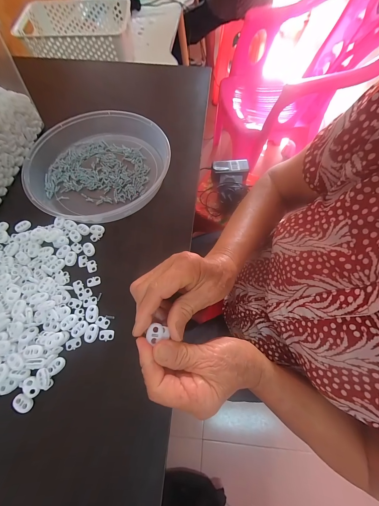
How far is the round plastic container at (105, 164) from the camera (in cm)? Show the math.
Endpoints: (22, 166), (169, 166)
Real size ~ 25.9 cm
Size in the image = 169 - 22 = 147 px
Focal length ~ 210 px
Distance from the camera = focal length * real size / size in the image = 210 * 25.9 / 147 = 37.0 cm
